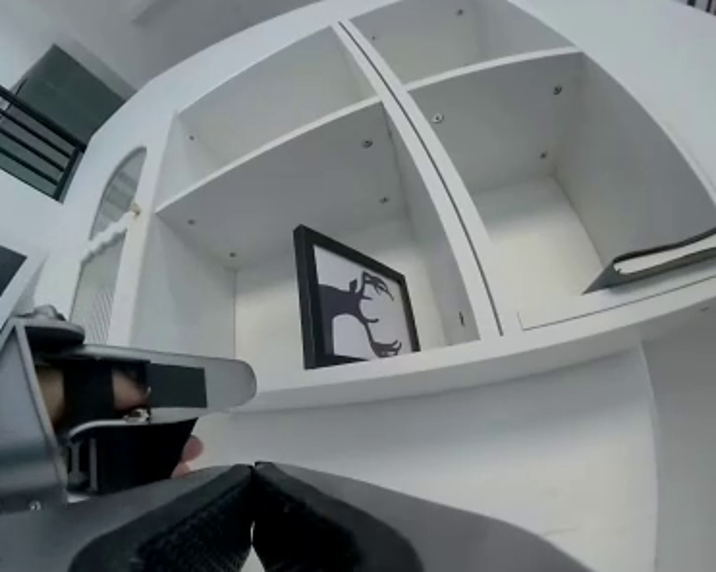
I want to know how far point (107, 145) is from point (338, 128).
A: 223.2 cm B: 112.0 cm
A
What's the camera depth reading for point (263, 203)?
A: 97.9 cm B: 46.7 cm
B
Is point (107, 145) more distant from the camera than 260 cm?
A: Yes B: No
B
What's the depth of point (390, 350) in this frame?
A: 35.1 cm B: 65.5 cm C: 10.1 cm D: 18.8 cm
A
Point (342, 238) vs point (338, 128), which is nearer the lens?
A: point (342, 238) B: point (338, 128)
B
the depth at point (18, 366)?
A: 10.3 cm B: 4.8 cm
B
what depth is point (336, 142) at
A: 167.7 cm B: 19.3 cm C: 81.6 cm D: 39.7 cm
D
